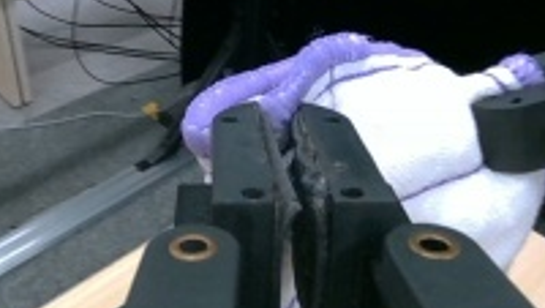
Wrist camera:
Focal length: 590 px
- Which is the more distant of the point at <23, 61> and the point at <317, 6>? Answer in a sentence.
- Of the point at <23, 61> and the point at <317, 6>, the camera is farther from the point at <23, 61>.
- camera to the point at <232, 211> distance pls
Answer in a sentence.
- From where the picture was taken, the point at <232, 211> is about 0.08 m away.
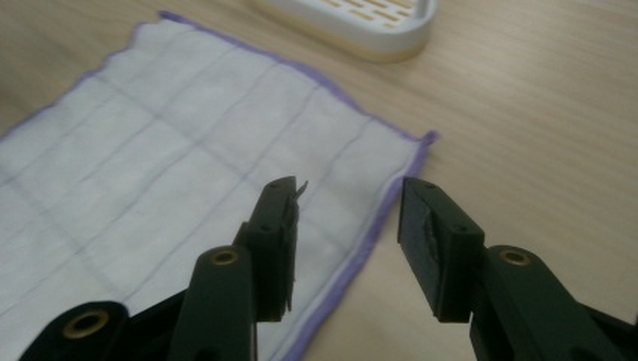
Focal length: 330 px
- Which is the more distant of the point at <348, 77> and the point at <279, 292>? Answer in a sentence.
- Of the point at <348, 77> and the point at <279, 292>, the camera is farther from the point at <348, 77>.
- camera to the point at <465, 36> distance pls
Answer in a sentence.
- From where the picture was taken, the point at <465, 36> is about 0.25 m away.
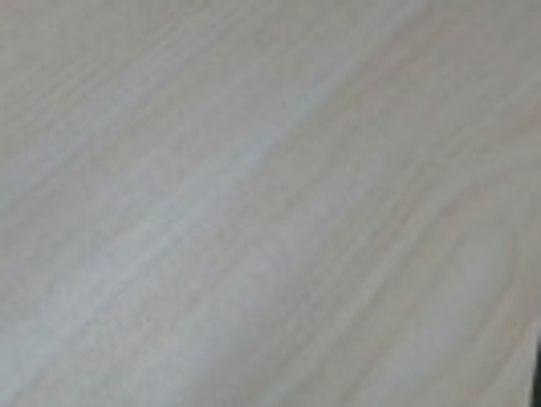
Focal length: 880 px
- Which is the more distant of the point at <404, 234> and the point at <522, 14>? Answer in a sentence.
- Of the point at <404, 234> and the point at <522, 14>, the camera is farther from the point at <522, 14>.
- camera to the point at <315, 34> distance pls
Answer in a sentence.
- From where the picture was taken, the point at <315, 34> is about 0.22 m away.
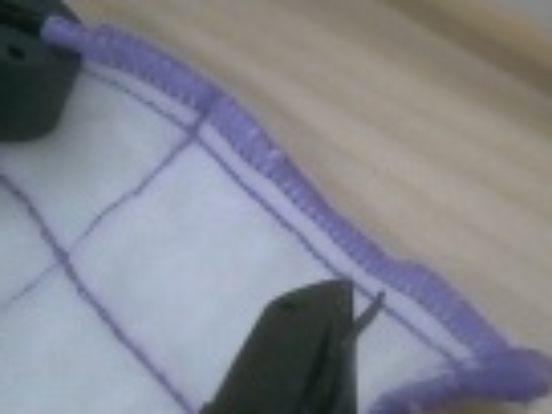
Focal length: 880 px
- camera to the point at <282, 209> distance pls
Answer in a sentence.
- From where the picture was taken, the point at <282, 209> is about 0.17 m away.
